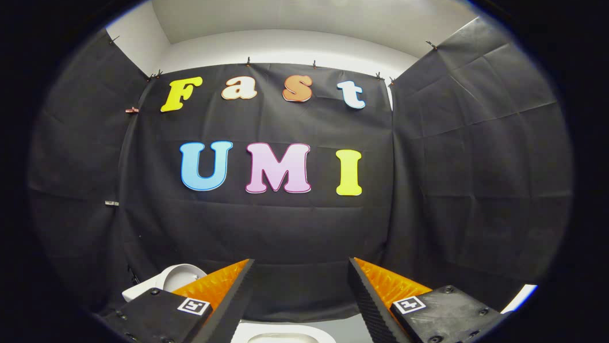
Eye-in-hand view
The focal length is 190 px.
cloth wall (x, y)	(287,228)
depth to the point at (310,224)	96.6 centimetres.
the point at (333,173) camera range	105.5 centimetres.
